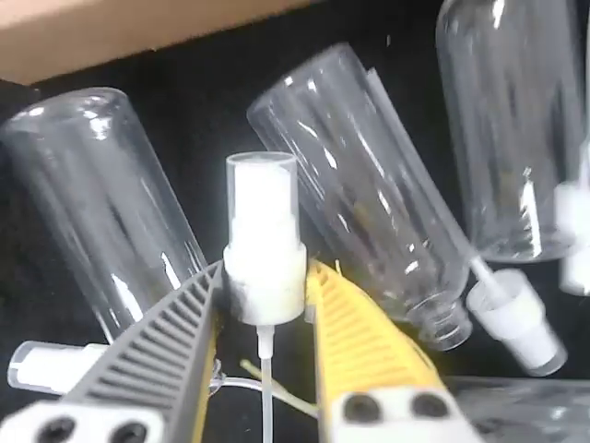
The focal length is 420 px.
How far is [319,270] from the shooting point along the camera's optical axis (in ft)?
0.42

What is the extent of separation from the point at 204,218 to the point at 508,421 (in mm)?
147

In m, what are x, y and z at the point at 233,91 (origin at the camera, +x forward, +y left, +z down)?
(0.171, 0.021, -0.051)

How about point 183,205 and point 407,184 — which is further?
point 183,205

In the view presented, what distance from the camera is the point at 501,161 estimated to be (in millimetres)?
144

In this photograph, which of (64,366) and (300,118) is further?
(64,366)

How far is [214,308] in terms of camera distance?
0.11 meters

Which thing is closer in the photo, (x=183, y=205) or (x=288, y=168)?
(x=288, y=168)

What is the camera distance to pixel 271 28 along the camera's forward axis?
169 mm

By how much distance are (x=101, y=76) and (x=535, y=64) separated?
159mm

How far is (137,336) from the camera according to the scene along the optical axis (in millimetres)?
95

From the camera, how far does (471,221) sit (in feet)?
0.51

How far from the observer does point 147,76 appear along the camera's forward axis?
171mm

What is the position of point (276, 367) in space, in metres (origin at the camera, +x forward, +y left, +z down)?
(0.179, 0.003, 0.064)

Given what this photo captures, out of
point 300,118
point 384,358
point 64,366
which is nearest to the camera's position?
point 384,358

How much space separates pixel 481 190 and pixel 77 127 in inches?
5.51

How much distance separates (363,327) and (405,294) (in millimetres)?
52

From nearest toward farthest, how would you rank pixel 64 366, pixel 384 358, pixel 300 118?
pixel 384 358
pixel 300 118
pixel 64 366

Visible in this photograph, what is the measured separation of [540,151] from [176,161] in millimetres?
134

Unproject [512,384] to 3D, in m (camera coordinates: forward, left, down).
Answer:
(0.178, -0.096, 0.071)

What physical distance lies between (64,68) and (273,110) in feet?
0.28

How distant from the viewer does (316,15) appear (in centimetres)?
16.8

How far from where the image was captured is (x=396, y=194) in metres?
0.14
